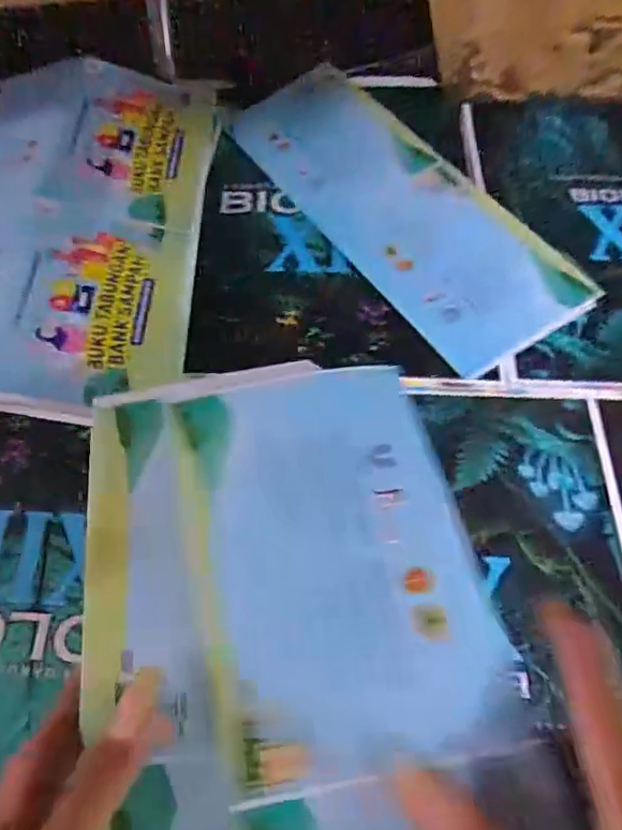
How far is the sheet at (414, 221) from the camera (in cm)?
45.9
